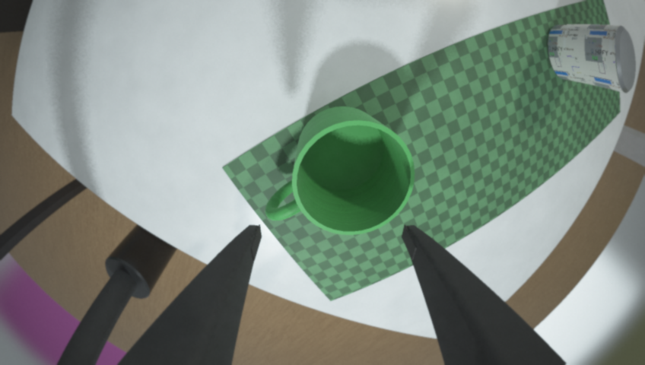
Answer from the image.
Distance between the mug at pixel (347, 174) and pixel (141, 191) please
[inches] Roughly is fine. about 9 inches
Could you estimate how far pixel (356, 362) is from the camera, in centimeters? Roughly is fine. about 206 centimeters
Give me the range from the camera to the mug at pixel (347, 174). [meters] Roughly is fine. about 0.24 meters
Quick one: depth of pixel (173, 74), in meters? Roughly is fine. about 0.19 meters
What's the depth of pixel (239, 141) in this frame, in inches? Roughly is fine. about 9 inches
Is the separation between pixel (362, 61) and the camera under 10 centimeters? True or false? false
